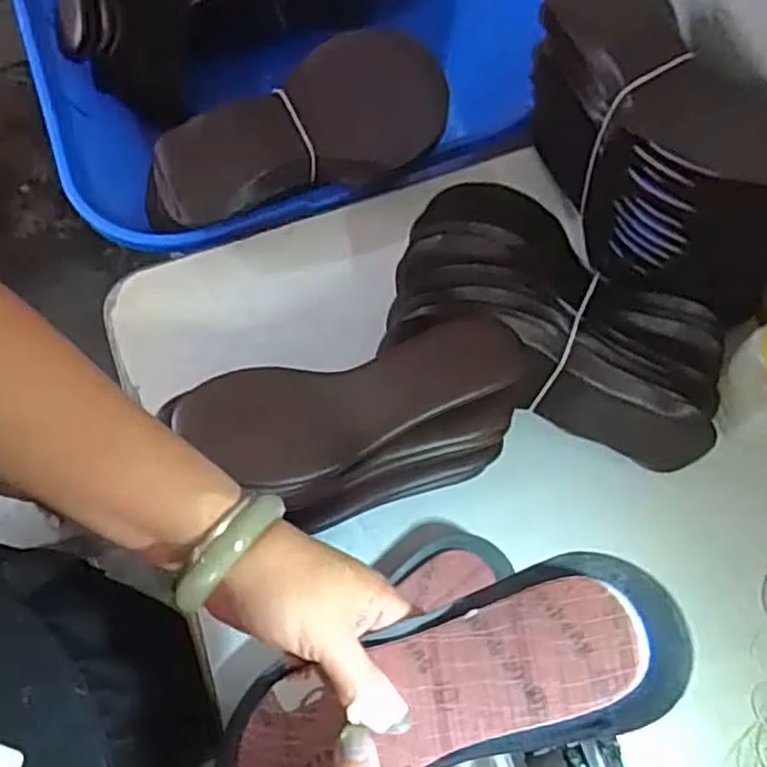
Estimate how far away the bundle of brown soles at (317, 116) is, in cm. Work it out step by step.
Edge pixels: (153, 158), (448, 88)
True size ≈ 26.9 cm
Apparent size = sqrt((448 - 153)^2 + (158 - 88)^2) = 303 px
Focal length ≈ 730 px
Distance = focal length * true size / apparent size = 730 * 26.9 / 303 = 64.8 cm
